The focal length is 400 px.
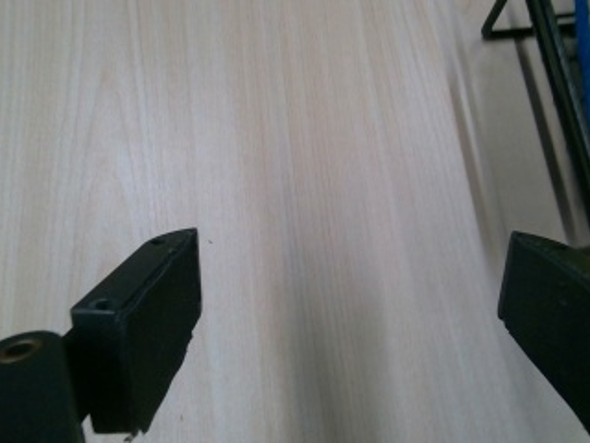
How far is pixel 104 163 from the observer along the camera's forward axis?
173mm

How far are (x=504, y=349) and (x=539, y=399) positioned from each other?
21 mm

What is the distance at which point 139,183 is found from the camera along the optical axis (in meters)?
0.171

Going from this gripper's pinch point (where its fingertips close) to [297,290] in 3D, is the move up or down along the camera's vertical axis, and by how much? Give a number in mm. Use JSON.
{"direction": "down", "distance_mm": 21}

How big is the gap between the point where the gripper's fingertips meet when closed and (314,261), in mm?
51

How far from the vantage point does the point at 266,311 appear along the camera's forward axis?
158 mm

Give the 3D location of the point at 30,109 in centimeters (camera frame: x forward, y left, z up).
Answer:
(18.0, 11.6, 4.9)

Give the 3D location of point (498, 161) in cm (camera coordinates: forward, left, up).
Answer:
(16.9, -8.8, 2.6)

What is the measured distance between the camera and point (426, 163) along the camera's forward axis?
170 millimetres

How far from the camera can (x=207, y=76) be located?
182 mm

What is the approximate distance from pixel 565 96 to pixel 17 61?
22.6cm

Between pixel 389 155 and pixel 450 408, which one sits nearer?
pixel 450 408

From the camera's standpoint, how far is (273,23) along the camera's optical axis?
0.188 metres

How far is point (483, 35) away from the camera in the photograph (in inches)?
7.22

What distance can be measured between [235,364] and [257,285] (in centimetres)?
3.1

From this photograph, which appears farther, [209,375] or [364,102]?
[364,102]

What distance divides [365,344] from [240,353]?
0.048 metres

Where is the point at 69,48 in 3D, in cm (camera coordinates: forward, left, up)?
(18.7, 10.4, 7.9)

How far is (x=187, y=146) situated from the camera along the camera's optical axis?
0.573 ft

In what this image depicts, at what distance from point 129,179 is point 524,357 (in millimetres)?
174

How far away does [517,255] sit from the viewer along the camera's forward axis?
8.1cm

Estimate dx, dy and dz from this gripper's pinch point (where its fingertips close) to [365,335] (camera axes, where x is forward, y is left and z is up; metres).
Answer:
(0.042, -0.014, -0.037)

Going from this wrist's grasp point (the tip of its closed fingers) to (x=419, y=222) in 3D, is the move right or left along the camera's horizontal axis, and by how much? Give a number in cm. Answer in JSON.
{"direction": "right", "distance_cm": 3.8}

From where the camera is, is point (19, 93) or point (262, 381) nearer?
point (262, 381)

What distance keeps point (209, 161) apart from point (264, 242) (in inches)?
1.69
